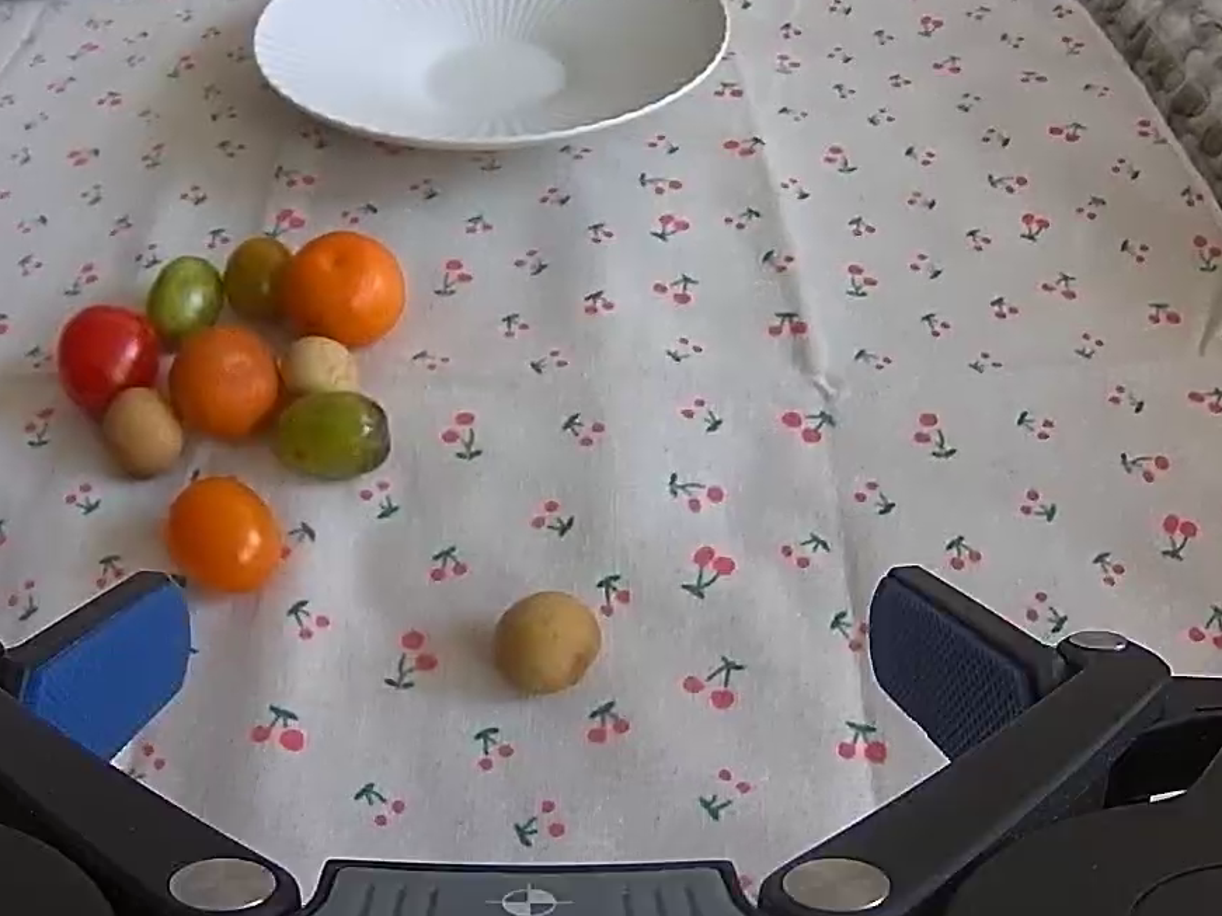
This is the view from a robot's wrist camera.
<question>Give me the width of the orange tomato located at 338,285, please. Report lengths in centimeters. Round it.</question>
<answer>4 cm</answer>
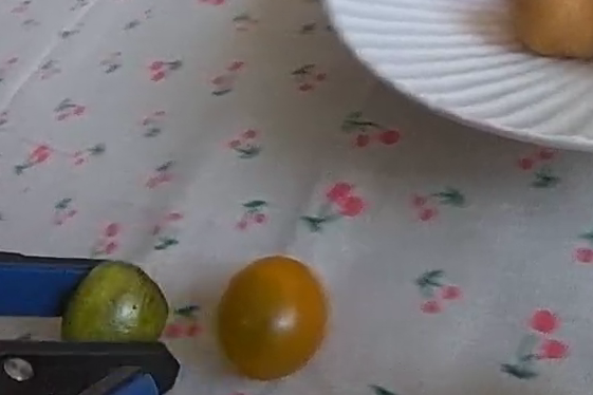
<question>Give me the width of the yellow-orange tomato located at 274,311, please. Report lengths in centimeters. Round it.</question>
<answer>3 cm</answer>
